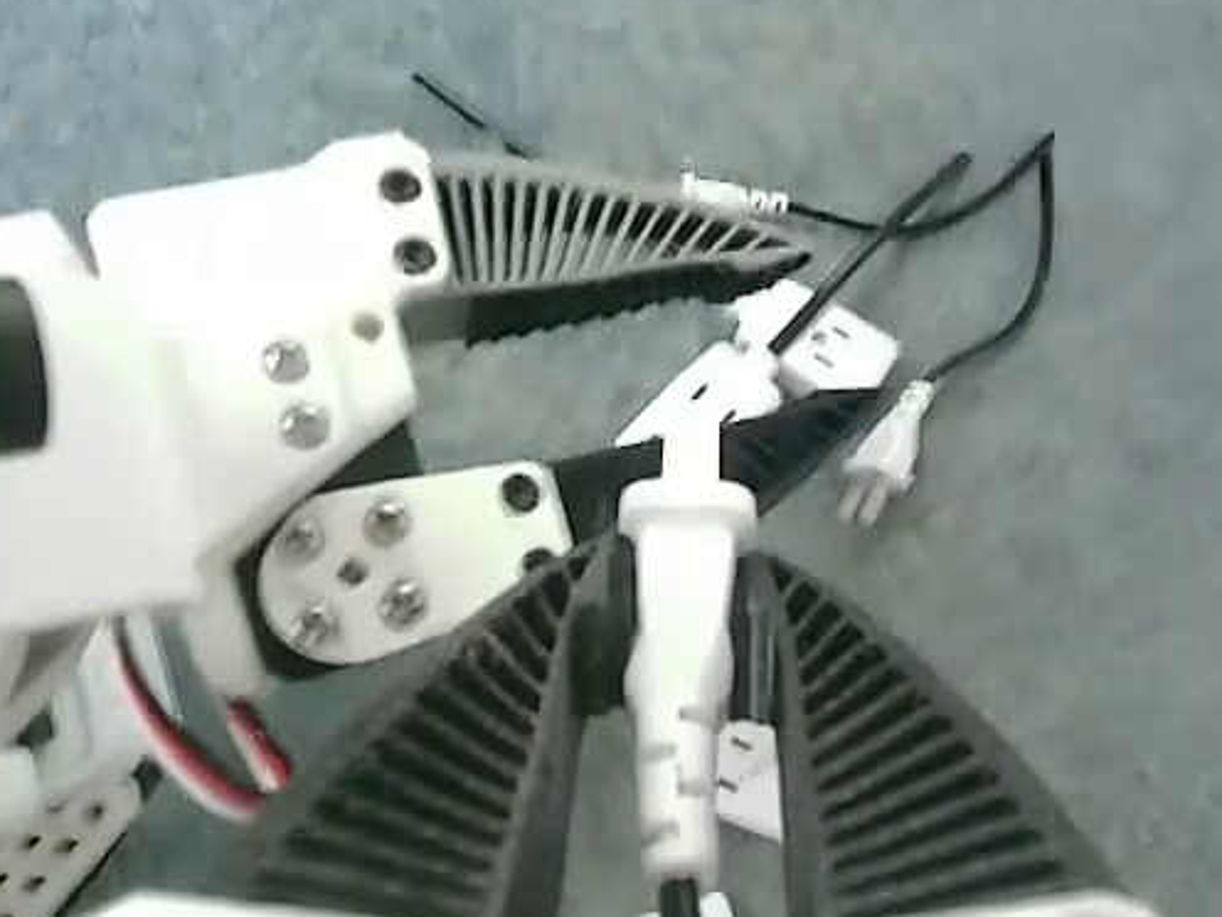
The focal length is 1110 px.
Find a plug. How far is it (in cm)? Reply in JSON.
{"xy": [878, 472], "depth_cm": 36.8}
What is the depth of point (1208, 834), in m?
0.372
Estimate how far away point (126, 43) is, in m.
0.370
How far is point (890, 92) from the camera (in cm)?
45.0
